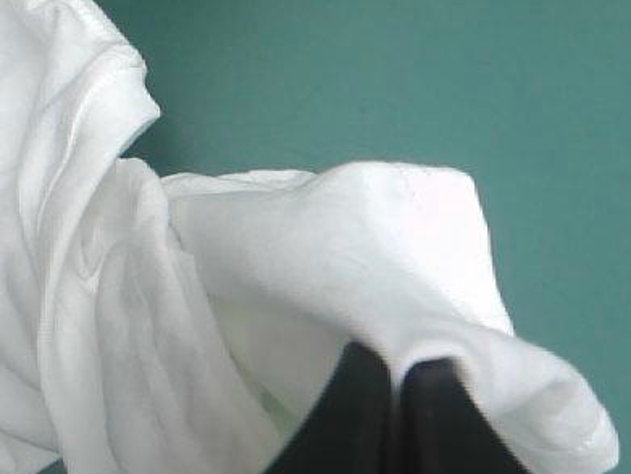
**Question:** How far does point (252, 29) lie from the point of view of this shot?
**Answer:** Approx. 13.8 inches.

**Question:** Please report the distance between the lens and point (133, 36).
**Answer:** Approx. 13.7 inches.

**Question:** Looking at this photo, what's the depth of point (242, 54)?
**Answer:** Approx. 13.8 inches.

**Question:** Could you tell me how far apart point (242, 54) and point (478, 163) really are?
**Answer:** Approx. 4.5 inches.

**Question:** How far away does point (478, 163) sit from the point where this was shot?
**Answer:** Approx. 13.9 inches.

